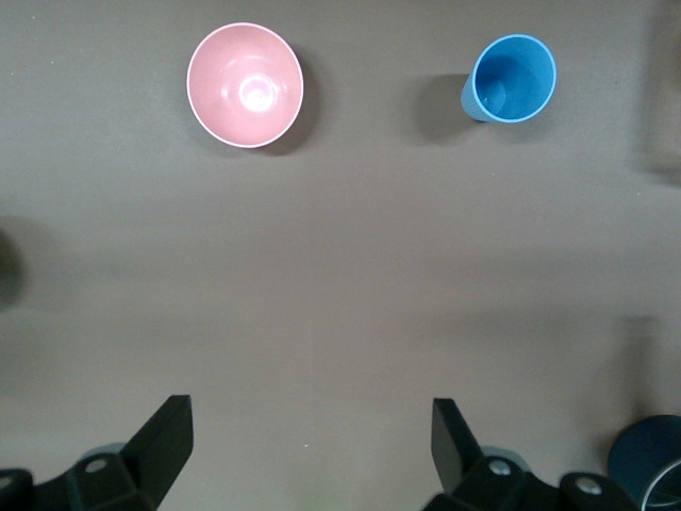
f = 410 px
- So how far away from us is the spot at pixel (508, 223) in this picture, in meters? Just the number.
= 0.539
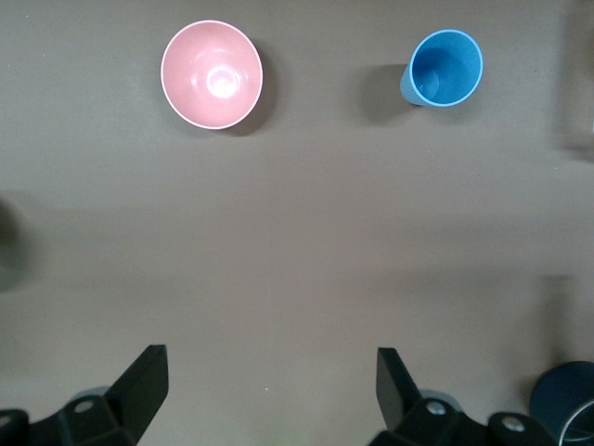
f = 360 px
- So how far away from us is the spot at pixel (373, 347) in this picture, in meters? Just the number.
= 0.595
